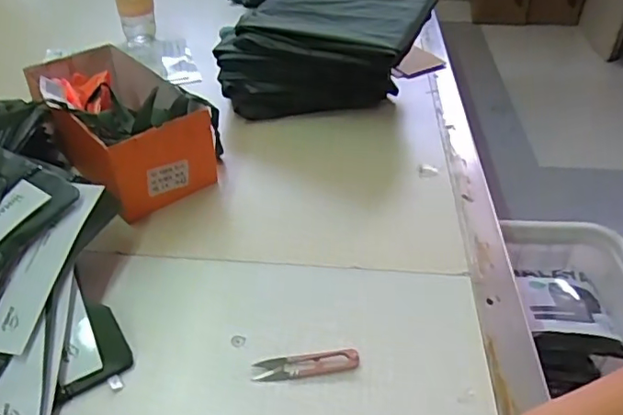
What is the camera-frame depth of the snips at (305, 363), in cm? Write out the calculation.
Opposite edges: (252, 372), (359, 359)
True size parallel to the image plane ≈ 10.4 cm
Size in the image = √((359 − 252)² + (372 − 359)²) = 108 px
Focal length ≈ 560 px
Depth = focal length × true size ÷ size in the image = 560 × 10.4 ÷ 108 = 53.9 cm
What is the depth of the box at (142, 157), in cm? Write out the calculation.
Opposite edges: (89, 49), (177, 201)
True size parallel to the image plane ≈ 24.8 cm
Size in the image = √((177 − 89)² + (201 − 49)²) = 176 px
Depth = focal length × true size ÷ size in the image = 560 × 24.8 ÷ 176 = 78.9 cm
